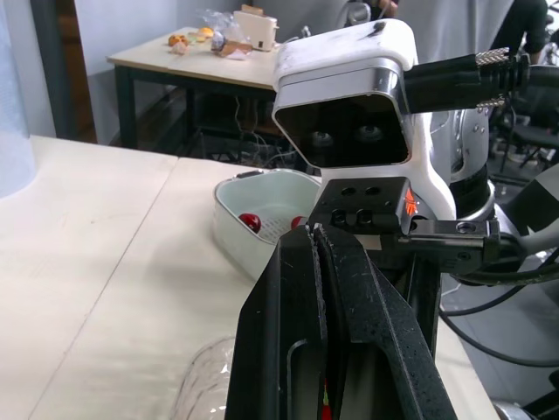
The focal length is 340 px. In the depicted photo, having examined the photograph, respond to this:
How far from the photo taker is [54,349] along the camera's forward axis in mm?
297

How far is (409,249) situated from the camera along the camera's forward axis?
0.13m

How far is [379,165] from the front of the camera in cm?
12.8

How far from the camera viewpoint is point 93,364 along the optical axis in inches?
11.43

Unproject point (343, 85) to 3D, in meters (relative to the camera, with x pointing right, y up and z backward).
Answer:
(0.018, 0.036, -0.100)

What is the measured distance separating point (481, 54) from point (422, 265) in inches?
2.78

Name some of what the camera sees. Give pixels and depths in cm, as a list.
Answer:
- white colander (262, 219): 48.0 cm

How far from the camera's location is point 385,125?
0.346 feet

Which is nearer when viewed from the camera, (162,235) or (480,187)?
(480,187)

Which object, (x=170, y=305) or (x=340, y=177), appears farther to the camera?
(x=170, y=305)

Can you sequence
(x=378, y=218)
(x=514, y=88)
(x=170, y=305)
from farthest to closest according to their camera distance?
(x=170, y=305), (x=378, y=218), (x=514, y=88)

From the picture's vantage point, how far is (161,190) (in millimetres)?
538

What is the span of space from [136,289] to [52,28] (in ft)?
3.18

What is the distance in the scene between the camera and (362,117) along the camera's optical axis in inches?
4.13

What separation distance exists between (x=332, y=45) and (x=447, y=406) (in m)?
0.10

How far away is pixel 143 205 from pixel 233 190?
142 mm

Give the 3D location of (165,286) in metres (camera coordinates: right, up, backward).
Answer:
(-0.126, -0.082, -0.378)

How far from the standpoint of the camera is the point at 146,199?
51.0 cm
